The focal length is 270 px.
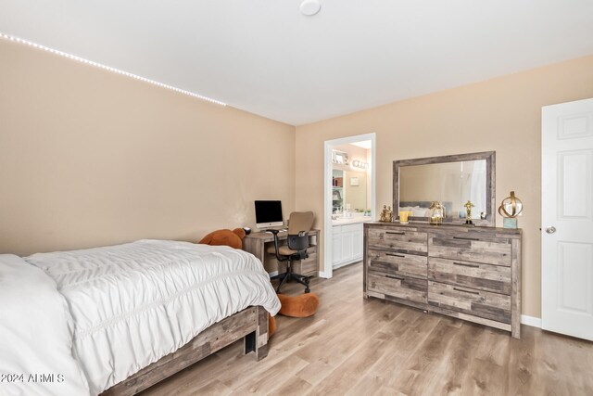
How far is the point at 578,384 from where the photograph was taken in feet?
6.03

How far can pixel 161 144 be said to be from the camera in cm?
312

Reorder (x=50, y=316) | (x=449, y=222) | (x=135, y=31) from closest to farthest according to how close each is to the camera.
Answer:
1. (x=50, y=316)
2. (x=135, y=31)
3. (x=449, y=222)

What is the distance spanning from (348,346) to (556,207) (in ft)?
7.54

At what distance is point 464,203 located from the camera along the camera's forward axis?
3115mm

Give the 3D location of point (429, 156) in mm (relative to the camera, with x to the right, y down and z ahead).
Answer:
(1646, -516, 3373)

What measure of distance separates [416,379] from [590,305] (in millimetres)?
1818

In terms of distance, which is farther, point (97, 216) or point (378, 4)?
point (97, 216)

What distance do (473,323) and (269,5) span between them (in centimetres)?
335

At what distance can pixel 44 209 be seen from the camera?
2346 millimetres

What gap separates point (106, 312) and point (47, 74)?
7.50ft

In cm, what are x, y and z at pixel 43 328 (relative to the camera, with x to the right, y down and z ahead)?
(-103, 53, 111)

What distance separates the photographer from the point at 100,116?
105 inches

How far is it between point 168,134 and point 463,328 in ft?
12.3

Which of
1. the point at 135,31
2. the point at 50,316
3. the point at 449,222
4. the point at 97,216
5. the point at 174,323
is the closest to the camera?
the point at 50,316

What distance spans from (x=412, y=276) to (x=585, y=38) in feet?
8.40

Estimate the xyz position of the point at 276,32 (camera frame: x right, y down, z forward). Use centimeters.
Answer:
(-16, -128, 212)

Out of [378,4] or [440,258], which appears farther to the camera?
[440,258]

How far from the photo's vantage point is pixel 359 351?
2.23 meters

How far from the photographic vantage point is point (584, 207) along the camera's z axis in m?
2.41

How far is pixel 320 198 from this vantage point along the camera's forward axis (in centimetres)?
452

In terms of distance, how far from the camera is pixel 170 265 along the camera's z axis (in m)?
1.73

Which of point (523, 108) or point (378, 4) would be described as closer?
point (378, 4)
